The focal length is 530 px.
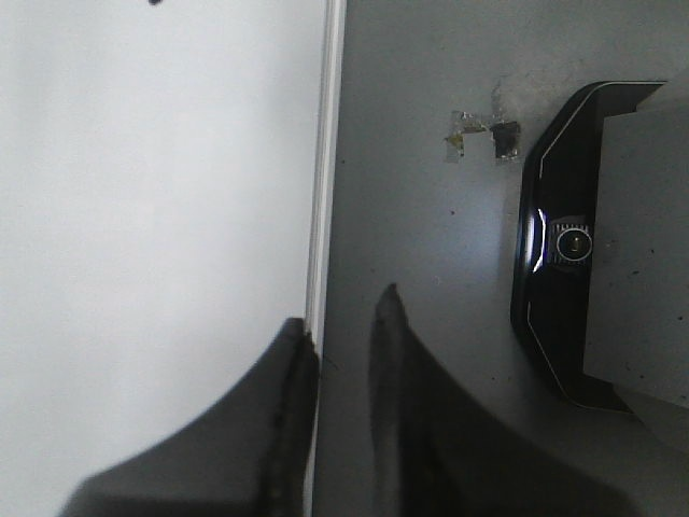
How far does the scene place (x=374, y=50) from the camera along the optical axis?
112.1 centimetres

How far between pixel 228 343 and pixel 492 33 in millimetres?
973

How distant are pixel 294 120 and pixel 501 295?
0.764 m

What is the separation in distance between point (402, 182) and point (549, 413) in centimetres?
51.2

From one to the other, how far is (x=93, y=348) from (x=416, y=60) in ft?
3.230

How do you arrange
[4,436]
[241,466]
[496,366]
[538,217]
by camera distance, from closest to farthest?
[241,466]
[4,436]
[538,217]
[496,366]

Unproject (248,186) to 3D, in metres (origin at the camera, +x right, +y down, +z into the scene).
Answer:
(-0.059, -0.029, 0.320)

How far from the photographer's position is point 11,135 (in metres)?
0.233

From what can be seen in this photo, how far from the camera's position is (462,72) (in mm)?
1093

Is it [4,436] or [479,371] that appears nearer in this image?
[4,436]

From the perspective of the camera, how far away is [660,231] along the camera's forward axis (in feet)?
2.050

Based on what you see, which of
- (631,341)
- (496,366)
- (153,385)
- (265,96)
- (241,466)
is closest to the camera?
(241,466)

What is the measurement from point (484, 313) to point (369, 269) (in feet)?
0.776

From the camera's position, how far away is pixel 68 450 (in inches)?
10.31

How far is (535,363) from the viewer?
37.39 inches

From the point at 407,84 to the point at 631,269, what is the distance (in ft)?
1.984

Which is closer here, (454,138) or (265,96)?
(265,96)

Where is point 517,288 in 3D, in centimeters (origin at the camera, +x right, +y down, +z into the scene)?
(30.7, 9.5, 94.5)

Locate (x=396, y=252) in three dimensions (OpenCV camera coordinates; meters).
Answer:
(0.102, 0.036, 1.046)

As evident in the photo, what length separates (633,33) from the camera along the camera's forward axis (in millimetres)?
1025

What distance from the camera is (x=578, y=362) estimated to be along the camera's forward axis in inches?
33.02

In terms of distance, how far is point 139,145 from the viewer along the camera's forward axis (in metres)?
0.272

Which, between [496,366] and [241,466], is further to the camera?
[496,366]
